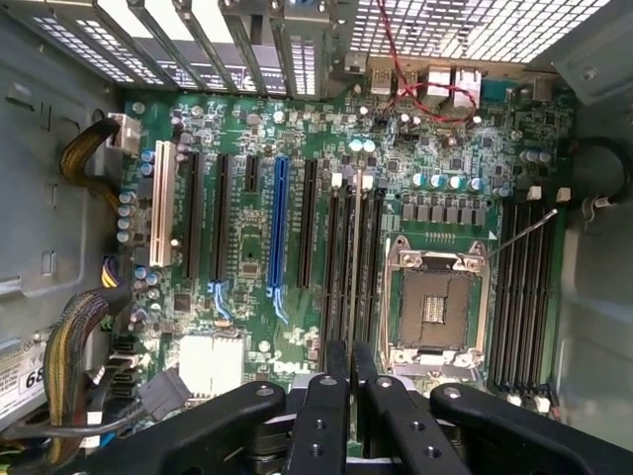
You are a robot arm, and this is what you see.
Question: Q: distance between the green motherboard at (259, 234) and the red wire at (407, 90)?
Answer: 5 inches

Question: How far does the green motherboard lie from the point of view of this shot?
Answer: 11 inches

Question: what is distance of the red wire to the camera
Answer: 9 inches

